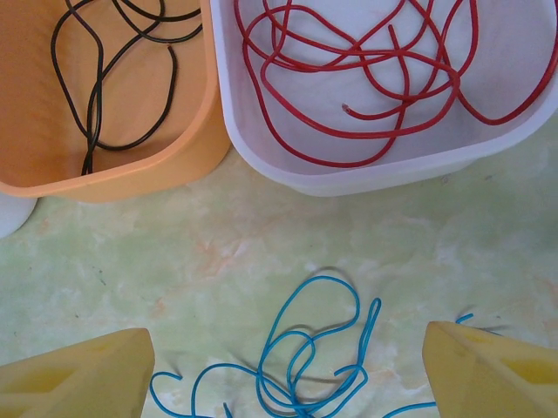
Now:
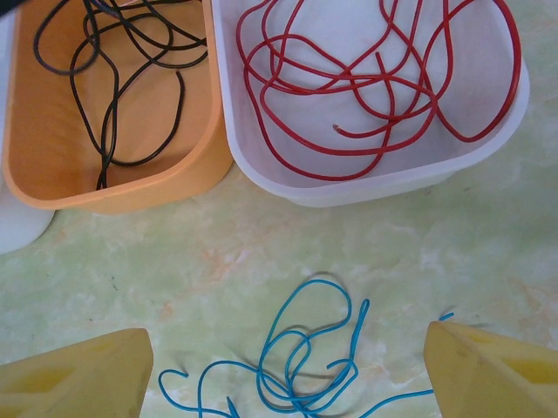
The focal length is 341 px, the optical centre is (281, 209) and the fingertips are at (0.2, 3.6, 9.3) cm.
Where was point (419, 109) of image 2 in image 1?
[437, 88]
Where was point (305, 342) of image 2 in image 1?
[309, 343]
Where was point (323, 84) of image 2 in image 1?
[331, 61]
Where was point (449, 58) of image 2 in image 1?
[474, 30]
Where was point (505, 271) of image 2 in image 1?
[529, 268]
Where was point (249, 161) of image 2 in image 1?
[248, 144]
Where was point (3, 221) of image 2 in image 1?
out of view
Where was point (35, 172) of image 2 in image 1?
[13, 157]
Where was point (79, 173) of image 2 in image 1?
[63, 158]
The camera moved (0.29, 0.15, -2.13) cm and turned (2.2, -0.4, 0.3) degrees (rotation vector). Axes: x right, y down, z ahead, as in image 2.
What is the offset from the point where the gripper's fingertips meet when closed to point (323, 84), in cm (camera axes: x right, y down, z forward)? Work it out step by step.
Match in image 1: (331, 61)
Lens distortion: small
Without the rotation = (331, 61) rotated by (-2.2, 0.4, -0.3) degrees = (332, 76)
Shift in x = 332 - 323 = 9 px, too small to triangulate
Depth ≈ 26.3 cm
Right of the camera = (x - centre x) × depth / focal length = (323 - 281) × 26.3 / 341 = 3.2 cm
Down from the camera = (y - centre y) × depth / focal length = (84 - 209) × 26.3 / 341 = -9.6 cm
From the fingertips = (right, down, depth) - fingertips = (3.2, -9.6, 26.3) - (0.2, 3.6, 9.3) = (3.0, -13.2, 17.0) cm
Between the fingers? no
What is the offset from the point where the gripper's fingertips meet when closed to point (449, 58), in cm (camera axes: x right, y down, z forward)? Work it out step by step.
Match in image 1: (474, 30)
Lens distortion: small
Without the rotation = (474, 30) rotated by (-2.2, 0.4, -0.3) degrees = (473, 45)
Shift in x = 473 - 449 = 24 px
Pixels from centre = 473 - 281 = 192 px
Depth = (focal length × move right - pixels from centre × move ahead) / shift = (341 × 0.29 - 192 × (-2.13)) / 24 = (98.89 - (-408.96)) / 24 = 507.85 / 24 = 21.2 cm
Right of the camera ≈ 10.6 cm
Down from the camera ≈ -9.5 cm
From the fingertips = (right, down, depth) - fingertips = (10.6, -9.5, 21.2) - (0.2, 3.6, 9.3) = (10.4, -13.1, 11.9) cm
Between the fingers? no
